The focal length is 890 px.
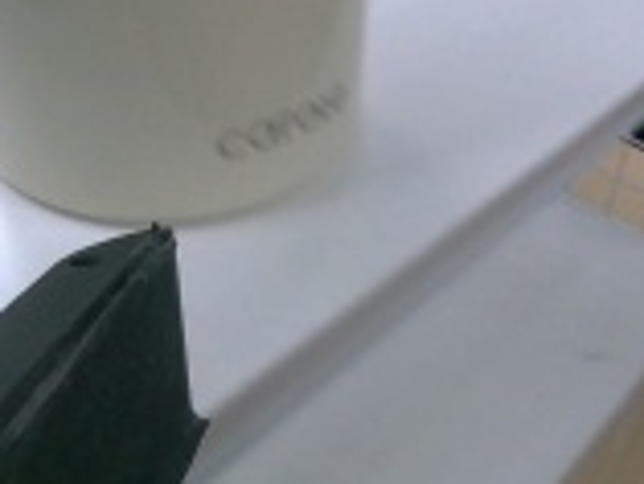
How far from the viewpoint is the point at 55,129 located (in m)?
0.160

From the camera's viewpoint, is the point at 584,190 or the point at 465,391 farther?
the point at 584,190

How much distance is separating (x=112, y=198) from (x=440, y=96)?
8.1 cm

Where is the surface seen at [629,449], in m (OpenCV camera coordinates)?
(0.134, 0.090, 0.376)

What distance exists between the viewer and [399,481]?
13.73 inches

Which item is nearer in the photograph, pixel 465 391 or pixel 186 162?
pixel 186 162

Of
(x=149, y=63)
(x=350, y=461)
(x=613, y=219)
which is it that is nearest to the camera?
(x=149, y=63)

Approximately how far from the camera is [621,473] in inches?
14.41

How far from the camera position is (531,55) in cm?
22.2

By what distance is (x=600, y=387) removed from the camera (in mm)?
382

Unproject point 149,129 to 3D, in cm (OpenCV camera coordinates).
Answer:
(-2.9, -1.9, 15.7)

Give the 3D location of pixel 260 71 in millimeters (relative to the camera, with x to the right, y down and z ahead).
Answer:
(-10, -29, 155)

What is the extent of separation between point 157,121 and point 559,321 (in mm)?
298

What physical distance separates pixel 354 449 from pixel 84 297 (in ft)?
0.954

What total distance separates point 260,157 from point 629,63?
0.359 feet

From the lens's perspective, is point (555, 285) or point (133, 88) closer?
point (133, 88)

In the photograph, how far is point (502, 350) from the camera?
39.8 centimetres

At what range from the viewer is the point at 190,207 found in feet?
0.550

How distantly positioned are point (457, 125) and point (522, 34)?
0.050 meters

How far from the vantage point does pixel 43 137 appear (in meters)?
0.162

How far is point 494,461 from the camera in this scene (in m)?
0.355

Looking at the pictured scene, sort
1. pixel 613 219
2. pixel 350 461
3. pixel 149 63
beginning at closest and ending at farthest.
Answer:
pixel 149 63 < pixel 350 461 < pixel 613 219

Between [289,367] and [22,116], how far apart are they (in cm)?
6.4
